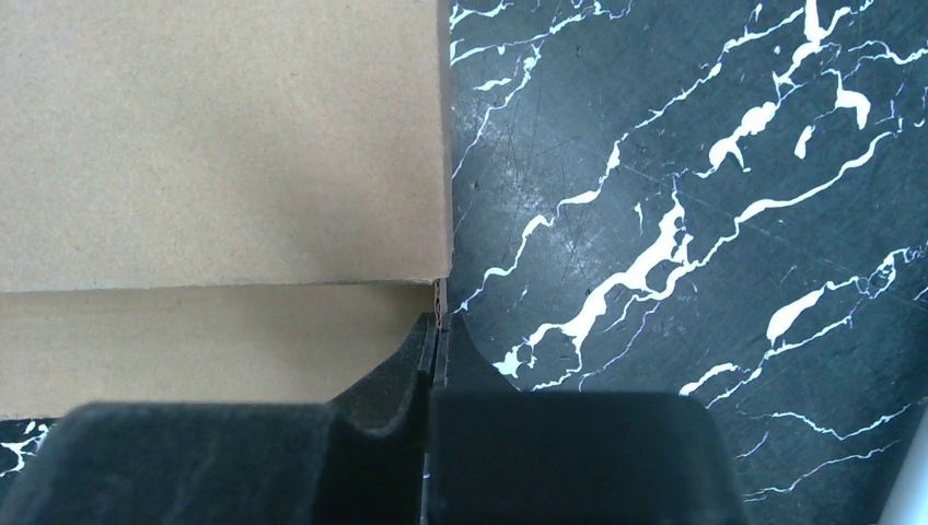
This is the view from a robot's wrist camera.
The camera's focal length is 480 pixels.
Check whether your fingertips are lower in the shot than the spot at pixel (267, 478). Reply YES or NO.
NO
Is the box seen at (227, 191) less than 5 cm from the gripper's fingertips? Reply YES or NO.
NO
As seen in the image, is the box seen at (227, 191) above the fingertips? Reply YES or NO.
YES
